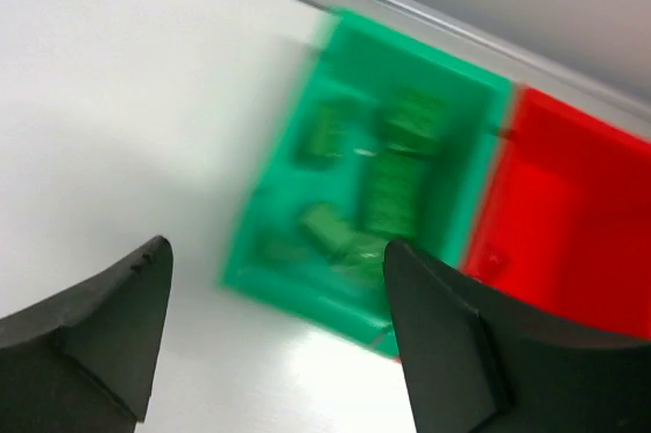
The distance from the fingertips to the green lego located at (320, 220) is 14.7 centimeters.
